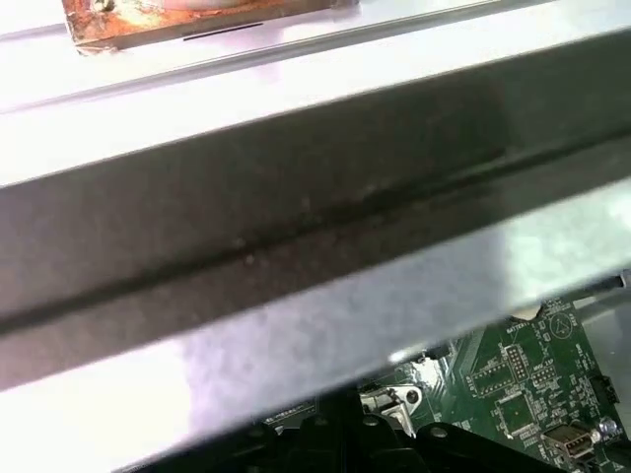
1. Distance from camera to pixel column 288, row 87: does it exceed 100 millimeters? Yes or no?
yes
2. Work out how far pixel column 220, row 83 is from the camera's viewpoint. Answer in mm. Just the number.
205
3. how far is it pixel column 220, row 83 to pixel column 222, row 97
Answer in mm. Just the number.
8
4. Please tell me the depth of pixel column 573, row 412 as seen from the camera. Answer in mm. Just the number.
185
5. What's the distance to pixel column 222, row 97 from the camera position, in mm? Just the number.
204
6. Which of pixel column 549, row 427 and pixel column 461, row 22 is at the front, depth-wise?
pixel column 549, row 427
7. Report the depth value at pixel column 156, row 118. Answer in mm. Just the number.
197
